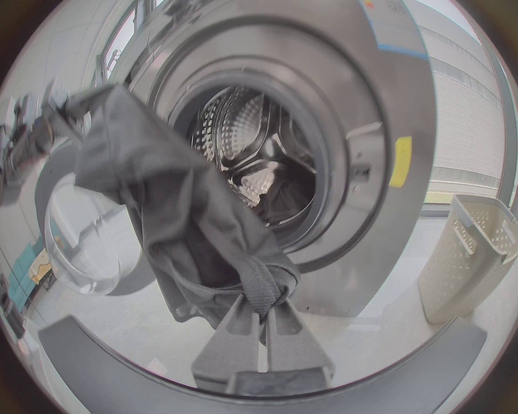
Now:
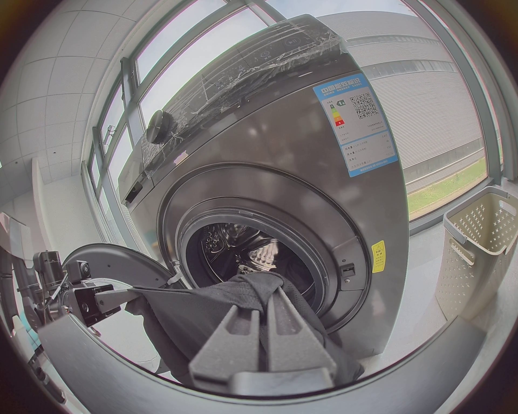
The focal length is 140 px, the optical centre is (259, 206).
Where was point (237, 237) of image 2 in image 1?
[233, 158]
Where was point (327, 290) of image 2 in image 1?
[328, 198]
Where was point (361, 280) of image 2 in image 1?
[372, 194]
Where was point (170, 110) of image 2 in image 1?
out of view
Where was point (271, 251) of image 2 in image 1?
[266, 178]
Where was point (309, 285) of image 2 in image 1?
[303, 207]
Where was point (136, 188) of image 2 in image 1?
[134, 70]
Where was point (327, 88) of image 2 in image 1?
out of view
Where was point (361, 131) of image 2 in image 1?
out of view
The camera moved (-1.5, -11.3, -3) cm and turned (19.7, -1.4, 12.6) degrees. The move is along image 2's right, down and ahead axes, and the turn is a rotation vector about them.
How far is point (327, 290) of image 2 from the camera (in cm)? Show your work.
Match in image 1: (328, 198)
Lens distortion: too large to triangulate
Estimated depth ≈ 20.2 cm
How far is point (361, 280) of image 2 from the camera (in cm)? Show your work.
Match in image 1: (372, 194)
Lens distortion: too large to triangulate
Estimated depth ≈ 17.5 cm
